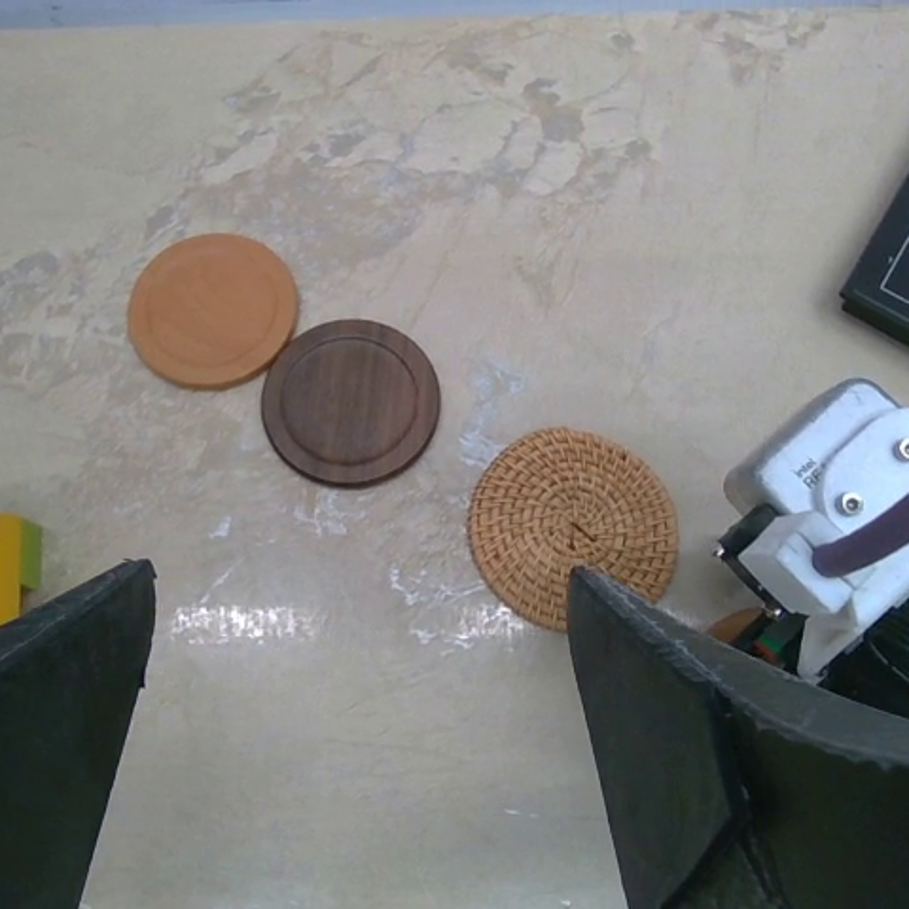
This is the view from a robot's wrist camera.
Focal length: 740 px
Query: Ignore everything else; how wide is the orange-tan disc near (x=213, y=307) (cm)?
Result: 8.8 cm
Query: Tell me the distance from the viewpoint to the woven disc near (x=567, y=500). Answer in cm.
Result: It's about 35.4 cm away.
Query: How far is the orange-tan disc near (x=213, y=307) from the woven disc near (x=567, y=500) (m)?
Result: Roughly 0.207 m in a straight line.
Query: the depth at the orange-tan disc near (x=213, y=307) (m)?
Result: Close to 0.387 m.
